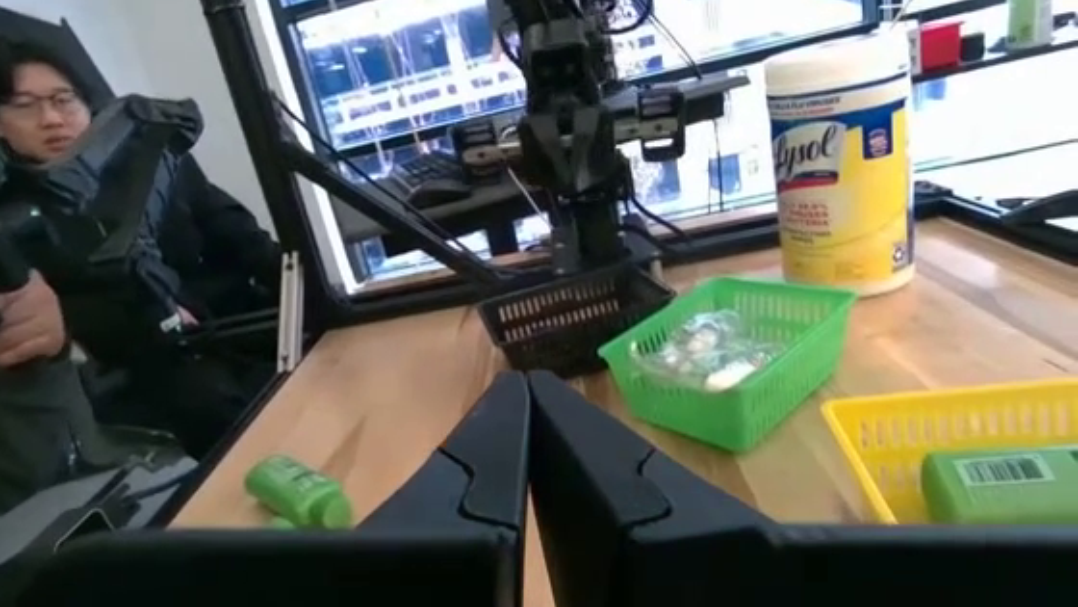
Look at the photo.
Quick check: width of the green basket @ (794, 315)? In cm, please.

17.0

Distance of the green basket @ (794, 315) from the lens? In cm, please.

46.7

